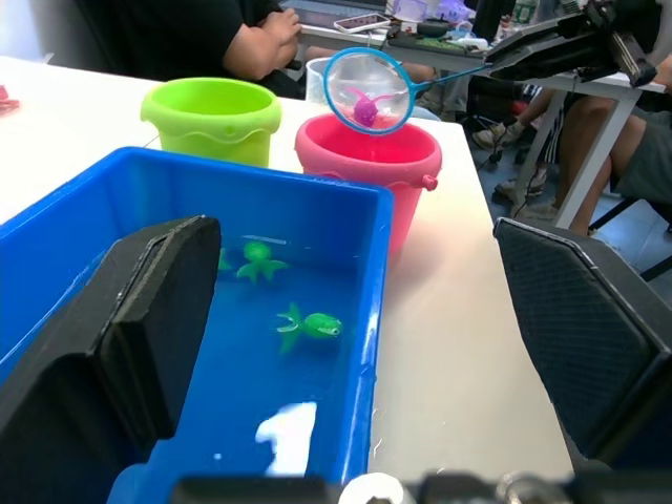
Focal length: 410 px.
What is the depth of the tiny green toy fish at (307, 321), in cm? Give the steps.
Real span ~ 3.3 cm
Endpoints: (278, 331), (329, 315)
Apparent span = sqrt((329 - 278)**2 + (331 - 315)**2) = 53 px
Depth = focal length * real span / apparent span = 410 * 3.3 / 53 = 25.5 cm
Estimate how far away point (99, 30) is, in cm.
85.8
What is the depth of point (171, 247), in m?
0.070
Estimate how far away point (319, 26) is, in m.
1.128
